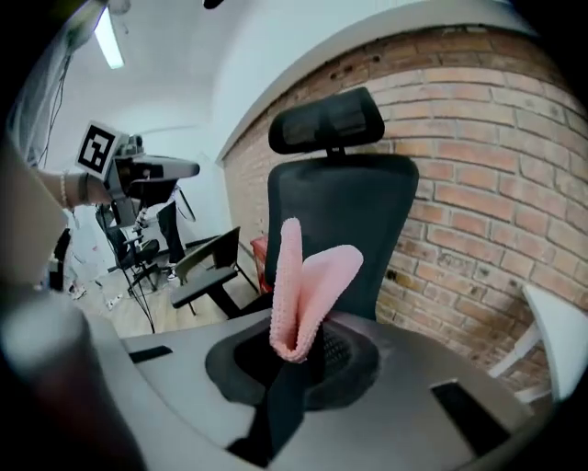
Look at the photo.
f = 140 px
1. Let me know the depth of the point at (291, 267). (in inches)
3.6 in.
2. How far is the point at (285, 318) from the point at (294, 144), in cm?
51.2 cm.
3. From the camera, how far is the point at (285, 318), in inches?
3.1 in.
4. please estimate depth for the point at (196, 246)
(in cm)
240.9 cm.
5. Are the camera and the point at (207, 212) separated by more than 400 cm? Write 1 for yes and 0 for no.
0
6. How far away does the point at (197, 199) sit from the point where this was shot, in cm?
220.3 cm.
